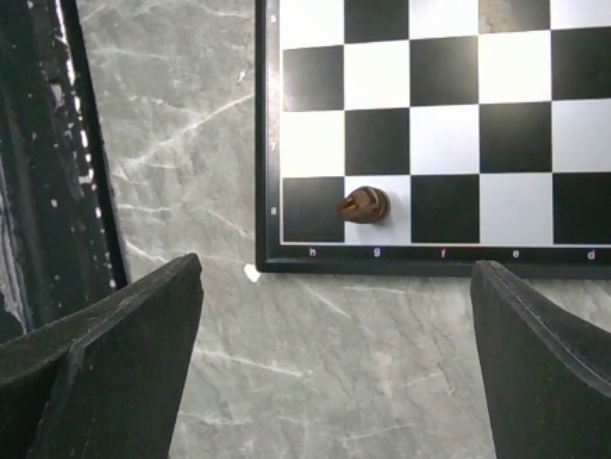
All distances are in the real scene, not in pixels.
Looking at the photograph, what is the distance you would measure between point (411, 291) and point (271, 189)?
85mm

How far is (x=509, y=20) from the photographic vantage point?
0.855 feet

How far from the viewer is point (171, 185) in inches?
13.29

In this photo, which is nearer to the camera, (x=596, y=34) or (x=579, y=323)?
(x=579, y=323)

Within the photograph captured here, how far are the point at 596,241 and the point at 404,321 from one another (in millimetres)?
98

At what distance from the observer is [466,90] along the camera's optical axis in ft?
0.88

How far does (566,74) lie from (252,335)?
0.658 ft

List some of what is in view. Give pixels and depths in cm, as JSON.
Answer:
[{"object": "dark brown chessman", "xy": [364, 203], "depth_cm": 25.1}]

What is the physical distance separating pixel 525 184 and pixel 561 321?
0.18 meters

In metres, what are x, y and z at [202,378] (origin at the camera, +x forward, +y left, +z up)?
(0.336, 0.055, -0.079)

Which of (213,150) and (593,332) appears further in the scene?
(213,150)

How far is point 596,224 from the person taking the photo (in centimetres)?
25.3

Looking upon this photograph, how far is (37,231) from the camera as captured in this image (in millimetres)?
365

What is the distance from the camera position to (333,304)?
0.31m

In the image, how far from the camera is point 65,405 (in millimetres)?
86

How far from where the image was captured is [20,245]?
36.8cm

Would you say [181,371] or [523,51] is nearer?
[181,371]

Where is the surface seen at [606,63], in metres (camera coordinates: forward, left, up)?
(0.248, -0.130, 0.072)
